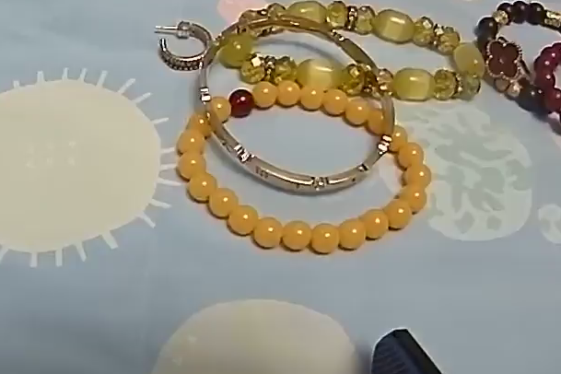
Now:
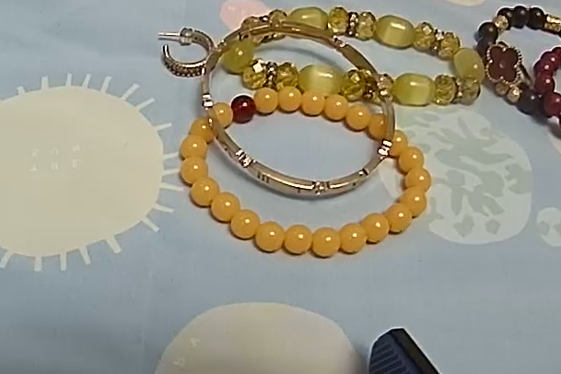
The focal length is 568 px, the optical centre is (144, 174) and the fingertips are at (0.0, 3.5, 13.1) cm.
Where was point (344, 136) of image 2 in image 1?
[343, 131]
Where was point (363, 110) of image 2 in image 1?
[362, 104]
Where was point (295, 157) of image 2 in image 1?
[294, 152]
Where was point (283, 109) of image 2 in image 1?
[282, 104]
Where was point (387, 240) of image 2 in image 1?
[386, 236]
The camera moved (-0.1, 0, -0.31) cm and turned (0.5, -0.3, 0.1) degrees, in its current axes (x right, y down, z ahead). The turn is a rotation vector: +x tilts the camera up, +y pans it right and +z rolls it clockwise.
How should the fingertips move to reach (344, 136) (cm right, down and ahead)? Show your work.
Same point in image 1: (343, 131)
Lens distortion: small
Corrected for the turn = (343, 131) rotated by (-0.5, 0.3, -0.1) degrees = (346, 136)
Parallax in x = 346 − 344 = 2 px, too small to triangulate
Depth by eye ≈ 16.0 cm
Right of the camera ≈ 5.9 cm
Down from the camera ≈ -1.1 cm
Offset = (right, down, depth) − fingertips = (5.9, -1.1, 16.0) − (0.0, 3.5, 13.1) = (5.9, -4.6, 2.9) cm
Between the fingers? no
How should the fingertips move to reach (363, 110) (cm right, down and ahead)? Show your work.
Same point in image 1: (362, 104)
Lens distortion: too large to triangulate
Depth by eye ≈ 15.9 cm
Right of the camera ≈ 6.5 cm
Down from the camera ≈ -1.9 cm
Offset = (right, down, depth) − fingertips = (6.5, -1.9, 15.9) − (0.0, 3.5, 13.1) = (6.5, -5.4, 2.8) cm
Between the fingers? no
